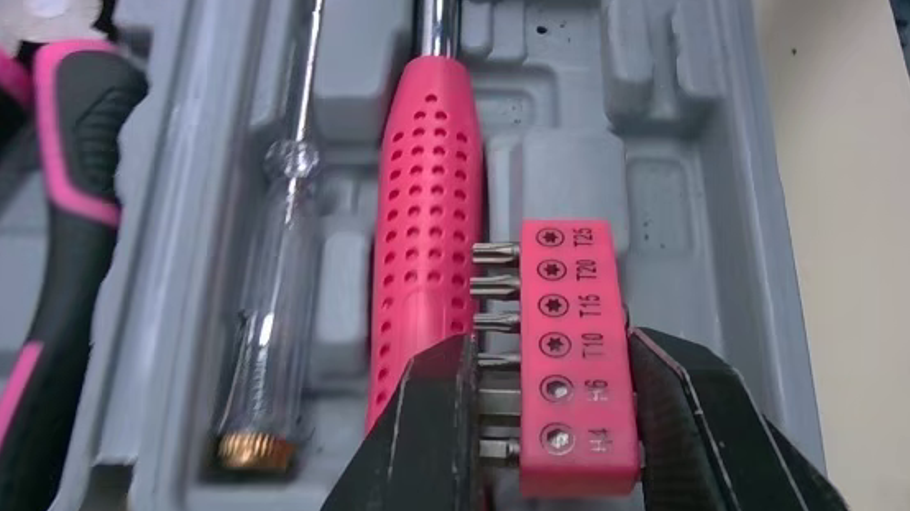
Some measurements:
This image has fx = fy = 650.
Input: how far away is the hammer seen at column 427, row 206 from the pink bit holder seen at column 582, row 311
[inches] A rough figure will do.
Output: about 2 in
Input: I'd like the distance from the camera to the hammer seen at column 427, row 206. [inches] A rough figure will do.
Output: about 5 in
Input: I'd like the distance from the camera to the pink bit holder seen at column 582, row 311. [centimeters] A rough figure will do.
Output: about 10 cm
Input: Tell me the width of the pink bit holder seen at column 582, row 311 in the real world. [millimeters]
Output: about 16 mm
